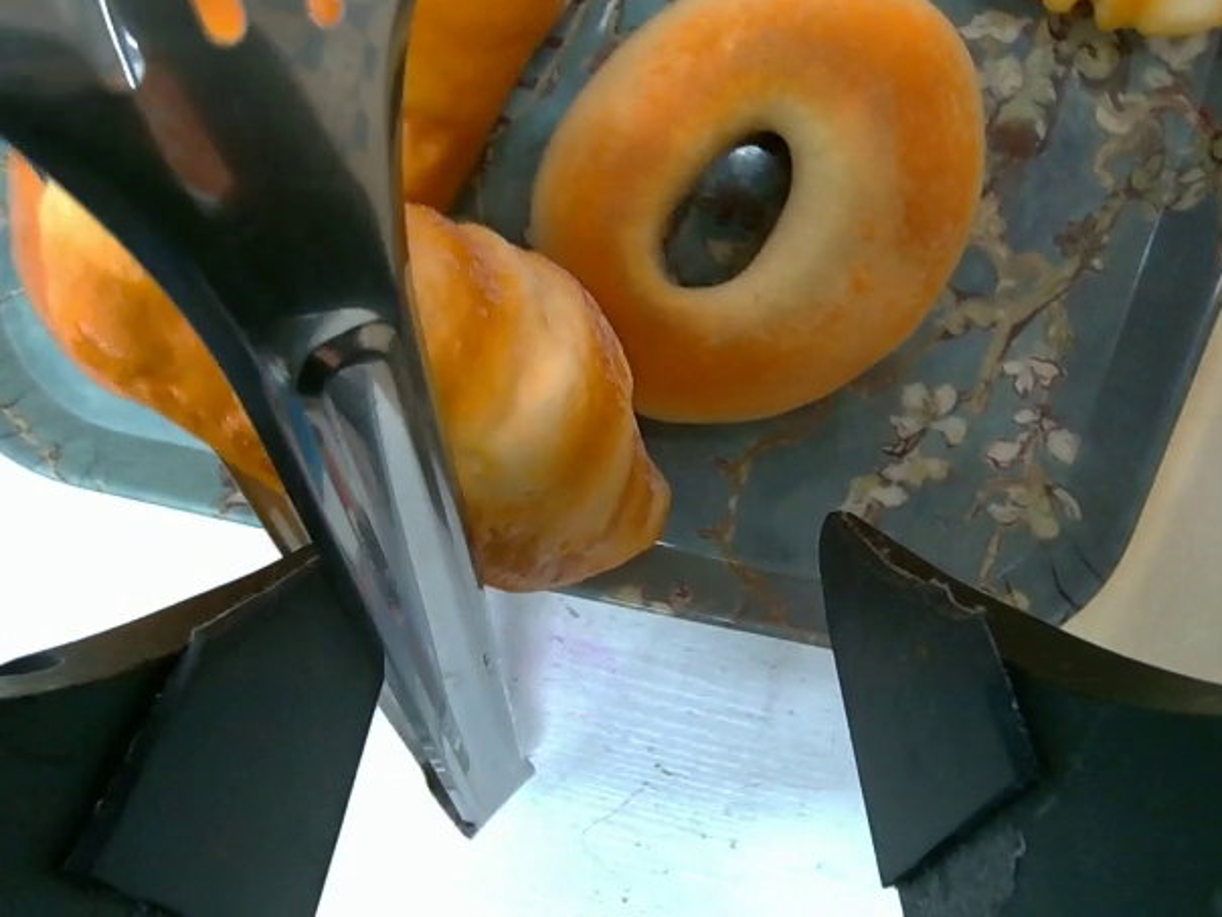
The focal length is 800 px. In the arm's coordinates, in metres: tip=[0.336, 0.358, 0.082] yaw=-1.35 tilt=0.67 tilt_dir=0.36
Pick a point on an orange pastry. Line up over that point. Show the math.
Orange pastry: pixel (563, 490)
Spot straight below the gripper: (615, 528)
Gap right in the image ≈ -0.005 m
Gap up in the image ≈ 0.012 m
Image right, in the arm's axes = (cos(yaw), sin(yaw)) = (cos(-1.35), sin(-1.35)) = (0.219, -0.976)
Image up, in the arm's axes = (-sin(yaw), cos(yaw)) = (0.976, 0.219)
Move = gap right × image right + gap up × image up = -0.005 × (0.219, -0.976) + 0.012 × (0.976, 0.219) = (0.011, 0.008) m
New position = tip + move = (0.336, 0.358) + (0.011, 0.008) = (0.347, 0.366) m
Distance to move = √(0.011² + 0.008²) = 0.014 m
Lined up before moving (within 0.02 m)? 0.014 < 0.02, so yes
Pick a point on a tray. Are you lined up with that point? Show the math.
Tray: pixel (1000, 446)
Spot straight below the gripper: (615, 528)
Gap right in the image ≈ 0.088 m
Gap up in the image ≈ 0.005 m
Image right, in the arm's axes = (cos(yaw), sin(yaw)) = (cos(-1.35), sin(-1.35)) = (0.219, -0.976)
Image up, in the arm's axes = (-sin(yaw), cos(yaw)) = (0.976, 0.219)
Move = gap right × image right + gap up × image up = 0.088 × (0.219, -0.976) + 0.005 × (0.976, 0.219) = (0.024, -0.085) m
New position = tip + move = (0.336, 0.358) + (0.024, -0.085) = (0.360, 0.273) m
Distance to move = √(0.024² + (-0.085)²) = 0.088 m
Lined up (within 0.02 m)? 0.088 ≥ 0.02, so no
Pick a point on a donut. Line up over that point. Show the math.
Donut: pixel (820, 55)
Spot straight below the gripper: (615, 528)
Gap right in the image ≈ 0.036 m
Gap up in the image ≈ 0.086 m
Image right, in the arm's axes = (cos(yaw), sin(yaw)) = (cos(-1.35), sin(-1.35)) = (0.219, -0.976)
Image up, in the arm's axes = (-sin(yaw), cos(yaw)) = (0.976, 0.219)
Move = gap right × image right + gap up × image up = 0.036 × (0.219, -0.976) + 0.086 × (0.976, 0.219) = (0.092, -0.016) m
New position = tip + move = (0.336, 0.358) + (0.092, -0.016) = (0.428, 0.342) m
Distance to move = √(0.092² + (-0.016)²) = 0.093 m
Lined up before moving (within 0.02 m)? 0.093 ≥ 0.02, so no
